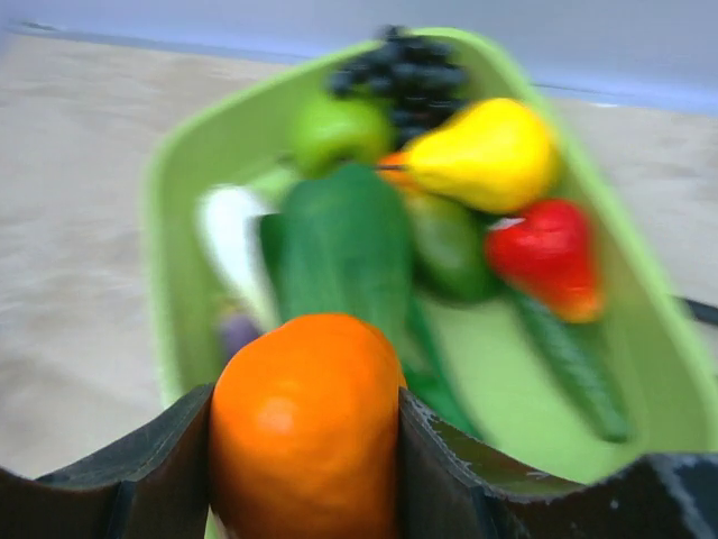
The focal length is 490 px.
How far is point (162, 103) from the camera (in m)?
0.508
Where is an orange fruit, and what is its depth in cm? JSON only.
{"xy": [304, 401], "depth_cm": 11.1}
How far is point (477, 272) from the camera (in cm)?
31.2
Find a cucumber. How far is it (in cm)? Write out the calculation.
Pixel: (578, 370)
Edge pixels: (524, 293), (627, 439)
Size in the image = sqrt((627 - 524)^2 + (439 - 293)^2) = 179 px
Physical size: about 9.8 cm
Distance from the camera = focal length * physical size / size in the image = 490 * 9.8 / 179 = 26.8 cm
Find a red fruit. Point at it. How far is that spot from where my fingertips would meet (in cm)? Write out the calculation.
Where the fingertips would meet: at (303, 396), depth: about 14.6 cm
Red fruit: at (539, 241), depth: about 27.9 cm
Forward = object depth - fingertip depth = 27.9 - 14.6 = 13.3 cm
Right of the fingertips: about 13.3 cm
Down from the fingertips: about -5.5 cm
Straight-line distance = sqrt(forward^2 + right^2 + down^2) = sqrt(13.3^2 + 13.3^2 + (-5.5)^2) = 19.6 cm
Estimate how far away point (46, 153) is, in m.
0.519
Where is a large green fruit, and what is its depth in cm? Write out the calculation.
Pixel: (340, 131)
Edge pixels: (291, 141), (387, 118)
Size in the image = sqrt((387 - 291)^2 + (141 - 118)^2) = 99 px
Physical size: about 7.3 cm
Distance from the camera = focal length * physical size / size in the image = 490 * 7.3 / 99 = 36.1 cm
